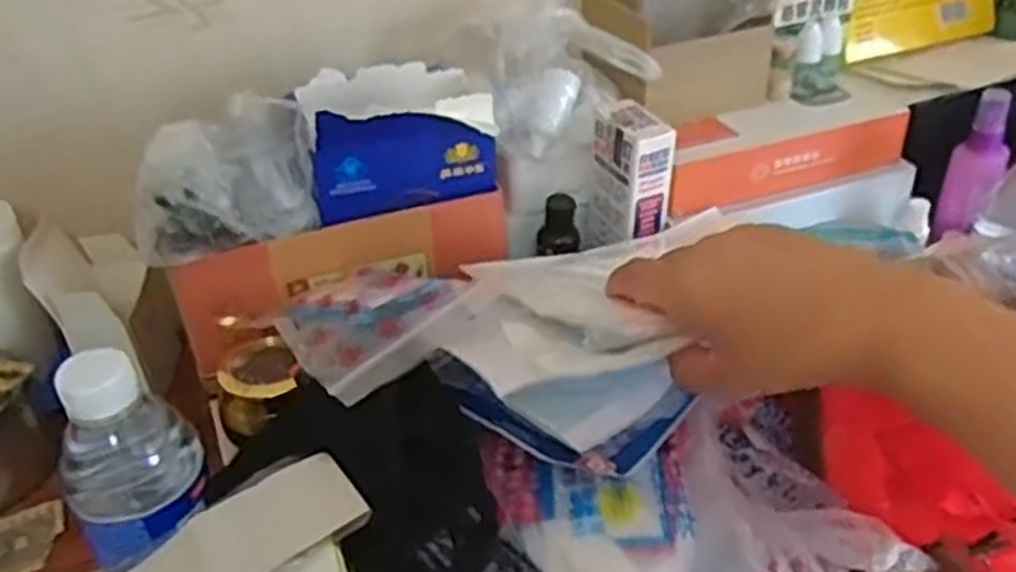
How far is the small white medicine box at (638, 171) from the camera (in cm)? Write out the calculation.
Endpoints: (629, 99), (625, 240)
Real size ≈ 9.4 cm
Apparent size = √((629 − 625)² + (240 − 99)²) = 141 px
Focal length ≈ 890 px
Depth = focal length × real size / apparent size = 890 × 9.4 / 141 = 59.3 cm
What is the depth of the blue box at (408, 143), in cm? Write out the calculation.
Endpoints: (310, 155), (493, 117)
Real size ≈ 11.2 cm
Apparent size = √((493 − 310)² + (155 − 117)²) = 187 px
Depth = focal length × real size / apparent size = 890 × 11.2 / 187 = 53.3 cm
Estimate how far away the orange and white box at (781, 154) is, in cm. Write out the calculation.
Endpoints: (676, 161), (922, 95)
Real size ≈ 18.4 cm
Apparent size = √((922 − 676)² + (161 − 95)²) = 255 px
Depth = focal length × real size / apparent size = 890 × 18.4 / 255 = 64.2 cm
